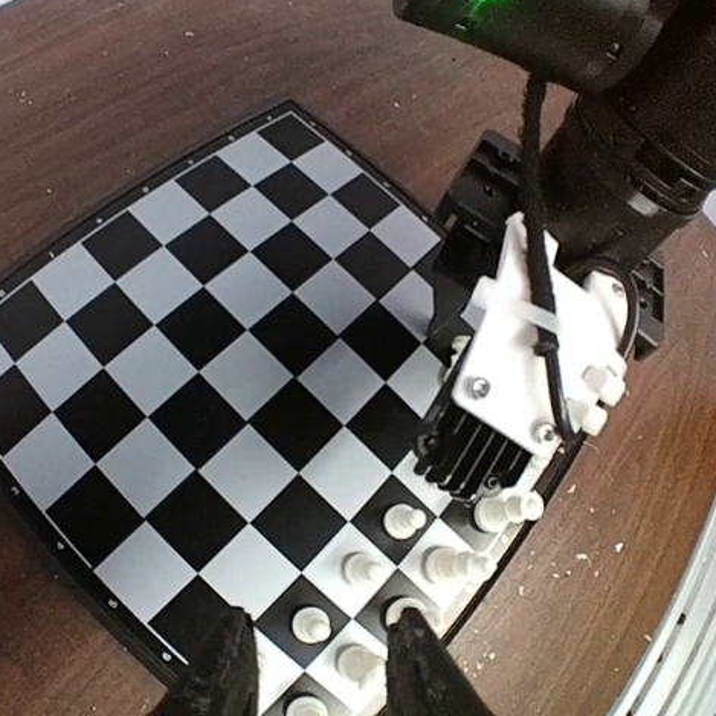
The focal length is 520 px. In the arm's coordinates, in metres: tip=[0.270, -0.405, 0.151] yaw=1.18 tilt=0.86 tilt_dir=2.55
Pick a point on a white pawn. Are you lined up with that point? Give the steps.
White pawn: pixel (312, 623)
Spot straight below the gripper: (252, 598)
Error right in the picture ≈ 0.024 m
Error up in the picture ≈ -0.011 m
Picture right, in the arm's axes = (cos(yaw), sin(yaw)) = (cos(1.18), sin(1.18)) = (0.381, 0.925)
Picture up, in the arm's axes = (-sin(yaw), cos(yaw)) = (-0.925, 0.381)
Move = error right × picture right + error up × picture up = 0.024 × (0.381, 0.925) + (-0.011) × (-0.925, 0.381) = (0.019, 0.018) m
Target = tip + move = (0.270, -0.405) + (0.019, 0.018) = (0.289, -0.387) m
Length of the move = √(0.019² + 0.018²) = 0.026 m
Lined up (within 0.02 m)? 0.026 ≥ 0.02, so no
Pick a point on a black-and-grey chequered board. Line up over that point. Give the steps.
Black-and-grey chequered board: pixel (197, 387)
Spot straight below the gripper: (252, 598)
Error right in the picture ≈ -0.031 m
Error up in the picture ≈ 0.093 m
Picture right, in the arm's axes = (cos(yaw), sin(yaw)) = (cos(1.18), sin(1.18)) = (0.381, 0.925)
Picture up, in the arm's axes = (-sin(yaw), cos(yaw)) = (-0.925, 0.381)
Move = error right × picture right + error up × picture up = -0.031 × (0.381, 0.925) + 0.093 × (-0.925, 0.381) = (-0.098, 0.007) m
Target = tip + move = (0.270, -0.405) + (-0.098, 0.007) = (0.172, -0.398) m
Length of the move = √((-0.098)² + 0.007²) = 0.098 m
Lined up before the move (within 0.02 m)? 0.098 ≥ 0.02, so no
